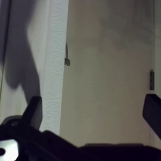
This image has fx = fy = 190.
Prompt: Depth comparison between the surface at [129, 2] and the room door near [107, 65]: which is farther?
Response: the surface at [129, 2]

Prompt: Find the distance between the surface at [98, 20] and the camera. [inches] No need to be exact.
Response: 40 inches

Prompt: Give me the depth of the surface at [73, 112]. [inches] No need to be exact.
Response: 34 inches

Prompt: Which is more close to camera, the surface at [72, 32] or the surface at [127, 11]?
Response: the surface at [72, 32]

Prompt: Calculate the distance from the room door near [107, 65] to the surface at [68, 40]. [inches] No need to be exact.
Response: 12 inches

